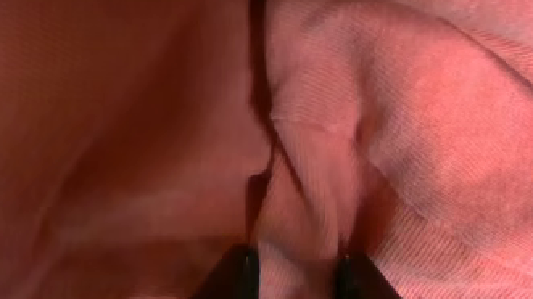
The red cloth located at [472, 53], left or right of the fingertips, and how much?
29mm right

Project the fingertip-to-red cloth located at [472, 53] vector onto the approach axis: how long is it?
~10mm

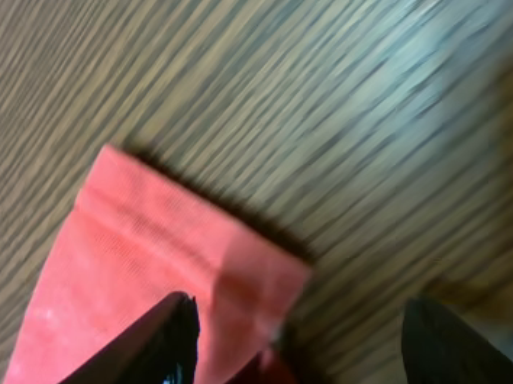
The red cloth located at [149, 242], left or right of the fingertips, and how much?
40mm left

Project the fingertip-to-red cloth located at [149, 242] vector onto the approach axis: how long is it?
~32mm

